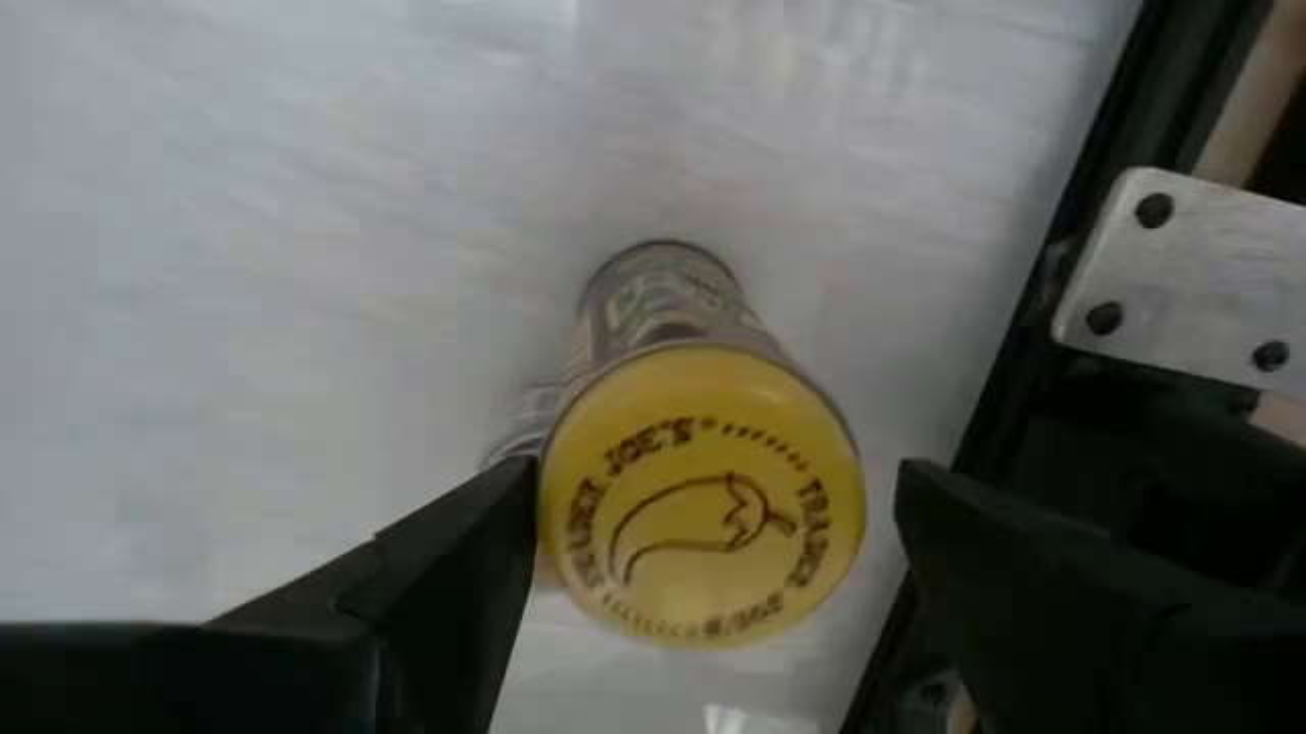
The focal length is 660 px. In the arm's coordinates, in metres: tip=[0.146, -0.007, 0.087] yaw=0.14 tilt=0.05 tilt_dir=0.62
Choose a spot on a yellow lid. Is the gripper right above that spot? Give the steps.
Yellow lid: pixel (705, 500)
Where the gripper would land: (726, 480)
Offset right in the image ≈ -0.006 m
Offset up in the image ≈ 0.006 m (as if seen from straight overhead; perspective puts the point's pixel below the landing spot)
Image right, in the arm's axes = (cos(yaw), sin(yaw)) = (cos(0.14), sin(0.14)) = (0.990, 0.140)
Image up, in the arm's axes = (-sin(yaw), cos(yaw)) = (-0.140, 0.990)
Move = offset right × image right + offset up × image up = -0.006 × (0.990, 0.140) + 0.006 × (-0.140, 0.990) = (-0.007, 0.005) m
Goal = tip + move = (0.146, -0.007) + (-0.007, 0.005) = (0.139, -0.002) m
Length of the move = √((-0.007)² + 0.005²) = 0.009 m
Lined up (within 0.02 m)? 0.009 < 0.02, so yes
